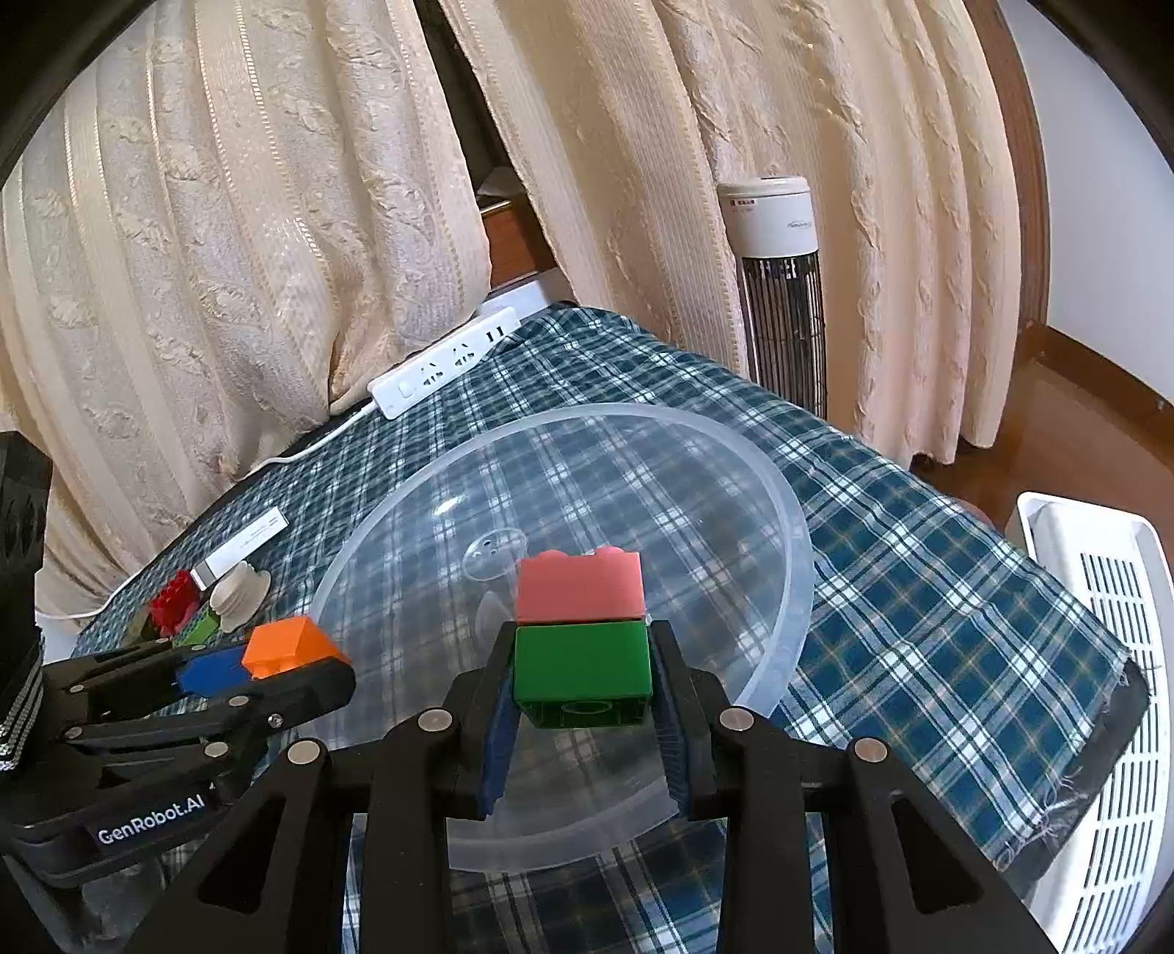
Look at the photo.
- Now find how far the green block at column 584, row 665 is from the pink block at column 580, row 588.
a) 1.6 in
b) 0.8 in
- b)
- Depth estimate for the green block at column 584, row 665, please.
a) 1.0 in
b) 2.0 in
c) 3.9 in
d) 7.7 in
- c)
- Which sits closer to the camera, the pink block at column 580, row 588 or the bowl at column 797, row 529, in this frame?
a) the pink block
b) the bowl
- a)
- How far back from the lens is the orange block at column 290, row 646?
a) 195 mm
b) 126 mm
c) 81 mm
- b)
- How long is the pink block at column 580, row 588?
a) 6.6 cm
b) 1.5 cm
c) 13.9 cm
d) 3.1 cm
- d)
